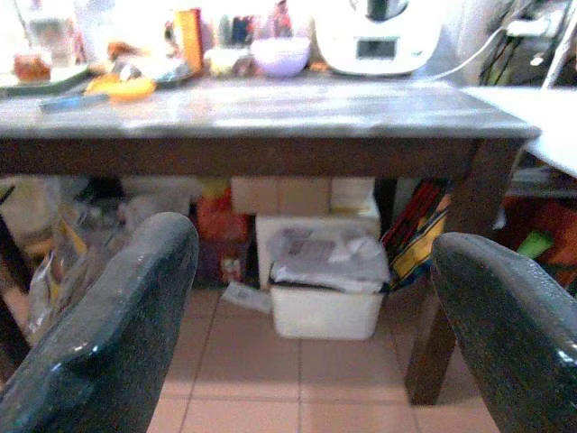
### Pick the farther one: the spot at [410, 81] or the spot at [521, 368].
The spot at [410, 81]

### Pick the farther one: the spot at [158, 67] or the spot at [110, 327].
The spot at [158, 67]

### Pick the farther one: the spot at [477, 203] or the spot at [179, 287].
The spot at [477, 203]

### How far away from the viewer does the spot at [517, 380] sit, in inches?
About 2.7 in

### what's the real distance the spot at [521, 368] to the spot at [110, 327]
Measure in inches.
About 2.8 in

